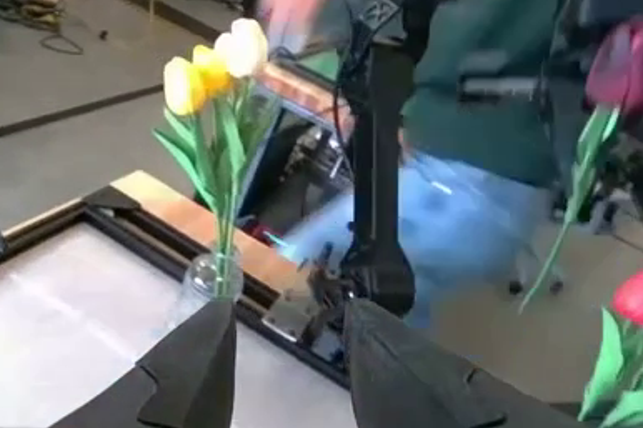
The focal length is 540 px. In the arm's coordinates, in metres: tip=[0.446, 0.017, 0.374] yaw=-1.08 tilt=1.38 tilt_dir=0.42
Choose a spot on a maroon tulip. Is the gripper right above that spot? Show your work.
Maroon tulip: at (625, 64)
Going straight down, the gripper lands: below the picture
Offset right in the picture: about 0.234 m
Offset up in the picture: about 0.280 m
Picture right, in the arm's axes = (cos(yaw), sin(yaw)) = (cos(-1.08), sin(-1.08)) = (0.471, -0.882)
Picture up, in the arm's axes = (-sin(yaw), cos(yaw)) = (0.882, 0.471)
Move = offset right * picture right + offset up * picture up = 0.234 * (0.471, -0.882) + 0.280 * (0.882, 0.471) = (0.357, -0.075) m
New position = tip + move = (0.446, 0.017) + (0.357, -0.075) = (0.803, -0.058) m
Length of the move = sqrt(0.357^2 + (-0.075)^2) = 0.365 m
Lined up (within 0.02 m)? 0.365 >= 0.02, so no
